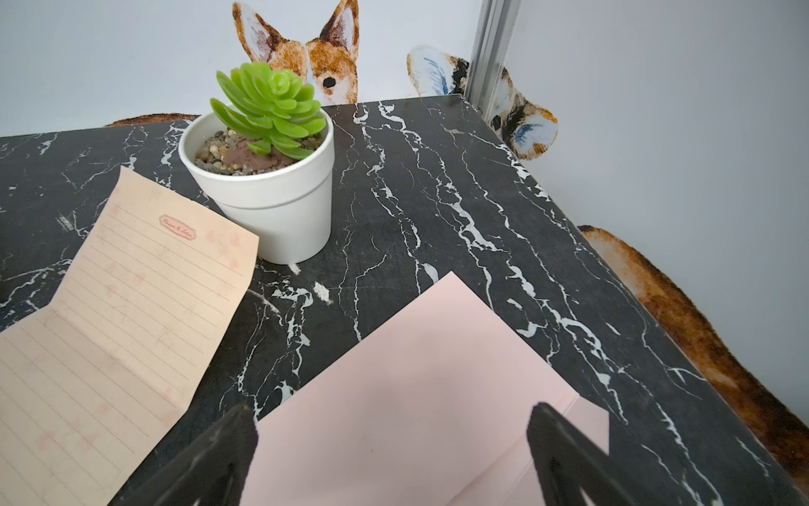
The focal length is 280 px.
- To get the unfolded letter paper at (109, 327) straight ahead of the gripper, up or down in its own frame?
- It's down in the gripper's frame.
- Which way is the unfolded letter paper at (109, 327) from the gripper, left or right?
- Left, that's it.
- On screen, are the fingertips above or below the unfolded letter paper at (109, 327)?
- The fingertips appear below the unfolded letter paper at (109, 327) in the camera image.
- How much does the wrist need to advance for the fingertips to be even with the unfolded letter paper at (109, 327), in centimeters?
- The unfolded letter paper at (109, 327): 7.9 cm.
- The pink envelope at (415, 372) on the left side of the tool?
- nope
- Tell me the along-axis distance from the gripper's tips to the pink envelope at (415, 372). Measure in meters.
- It's 0.067 m.
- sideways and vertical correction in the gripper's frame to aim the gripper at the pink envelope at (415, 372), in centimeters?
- Shift 1.3 cm to the right and 5.3 cm down.
